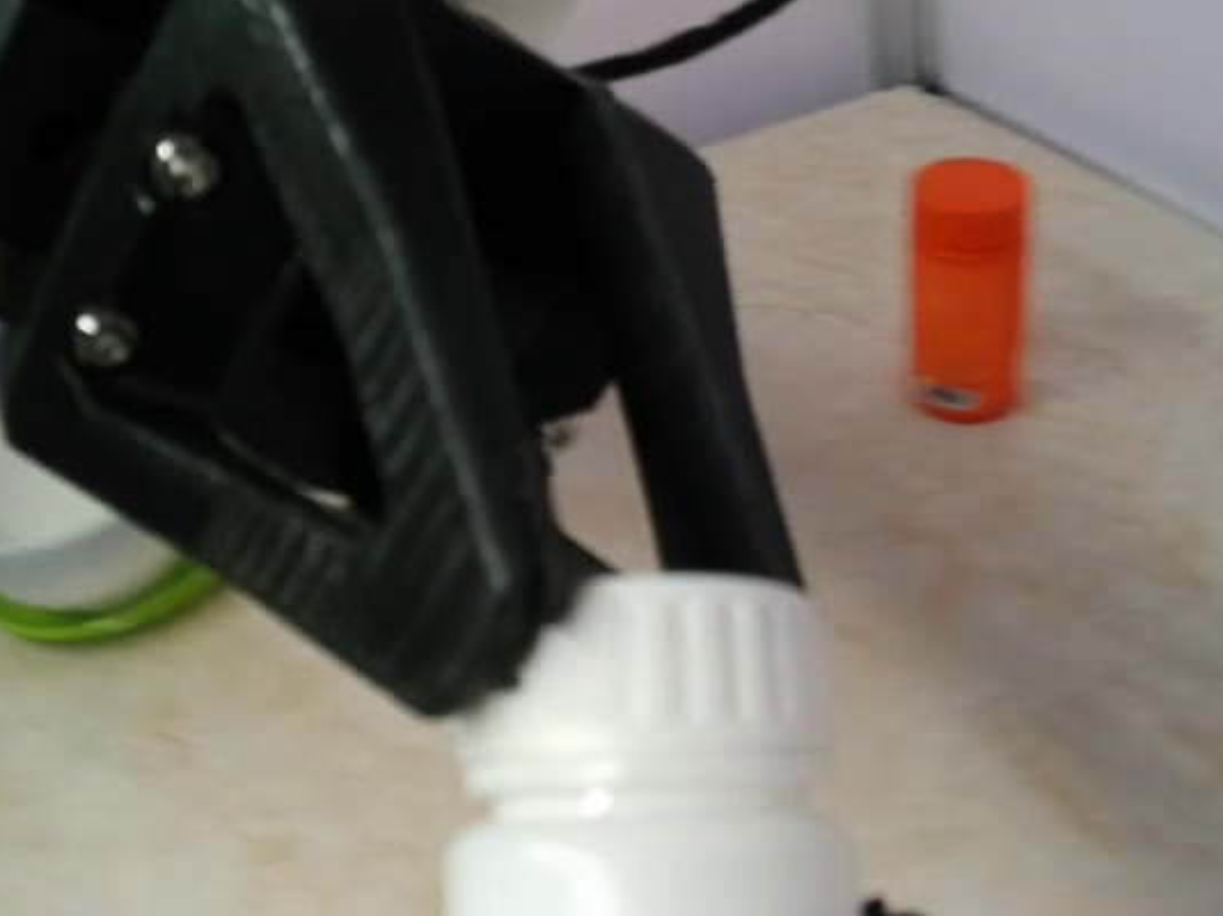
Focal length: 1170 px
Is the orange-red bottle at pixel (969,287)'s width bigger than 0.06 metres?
No
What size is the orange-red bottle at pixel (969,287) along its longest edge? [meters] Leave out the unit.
0.116
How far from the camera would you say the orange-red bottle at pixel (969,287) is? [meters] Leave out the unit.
0.471
